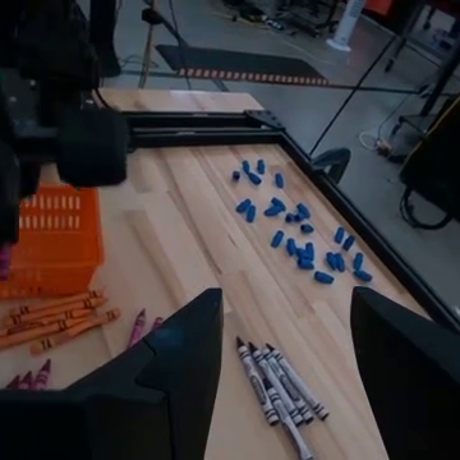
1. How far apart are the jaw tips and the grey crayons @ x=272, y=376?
roughly 12.3 in
